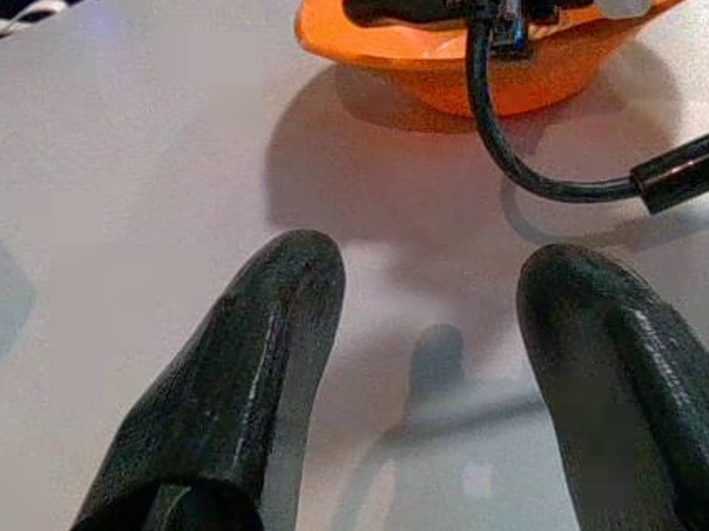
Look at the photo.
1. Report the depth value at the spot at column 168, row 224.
Around 31.1 centimeters.
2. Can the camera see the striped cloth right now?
no
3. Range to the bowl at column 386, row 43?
About 32.9 centimeters from the camera.
